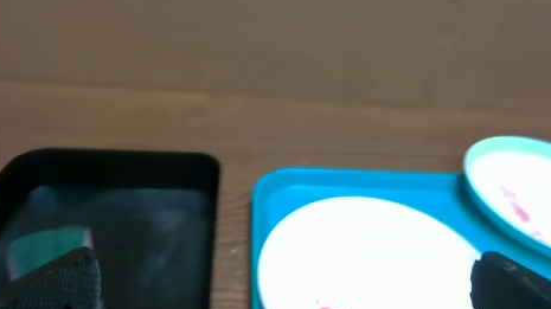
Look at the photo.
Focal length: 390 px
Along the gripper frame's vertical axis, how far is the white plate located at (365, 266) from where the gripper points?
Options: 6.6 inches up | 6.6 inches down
6.6 inches down

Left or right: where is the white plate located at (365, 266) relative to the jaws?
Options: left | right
right

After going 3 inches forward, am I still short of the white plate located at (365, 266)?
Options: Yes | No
Yes

